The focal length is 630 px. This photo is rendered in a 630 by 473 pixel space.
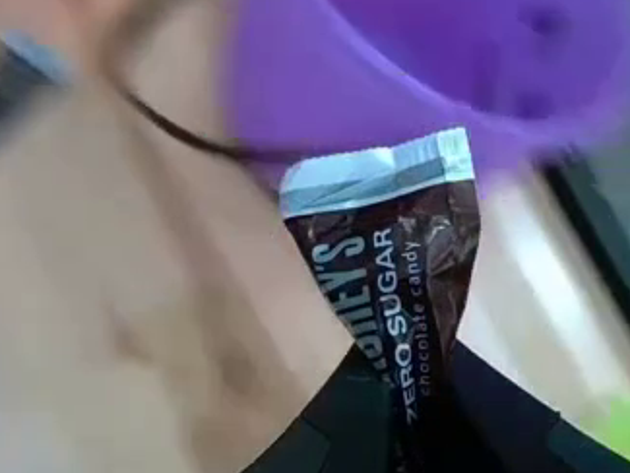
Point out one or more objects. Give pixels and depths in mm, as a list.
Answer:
- dark brown candy [398,289]: 91 mm

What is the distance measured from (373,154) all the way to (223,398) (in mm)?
210

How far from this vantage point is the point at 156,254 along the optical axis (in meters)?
0.30

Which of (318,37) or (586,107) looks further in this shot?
(586,107)

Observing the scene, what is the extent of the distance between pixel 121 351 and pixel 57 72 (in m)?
0.14

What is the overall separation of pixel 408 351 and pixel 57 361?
21.5 centimetres

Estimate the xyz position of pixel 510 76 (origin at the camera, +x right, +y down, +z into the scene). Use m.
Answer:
(0.105, -0.086, 0.336)

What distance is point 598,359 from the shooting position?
1.200 ft

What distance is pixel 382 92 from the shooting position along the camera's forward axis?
0.21 metres

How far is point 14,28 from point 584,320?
0.35 metres

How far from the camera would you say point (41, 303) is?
0.27m

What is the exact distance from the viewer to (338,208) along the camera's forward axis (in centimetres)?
9.5

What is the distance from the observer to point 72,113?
0.31 metres

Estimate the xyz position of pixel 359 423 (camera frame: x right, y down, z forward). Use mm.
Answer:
(5, 22, 72)

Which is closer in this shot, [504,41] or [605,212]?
[504,41]

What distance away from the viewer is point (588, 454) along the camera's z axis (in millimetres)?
64

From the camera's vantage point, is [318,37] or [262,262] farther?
[262,262]

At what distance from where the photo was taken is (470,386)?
83mm
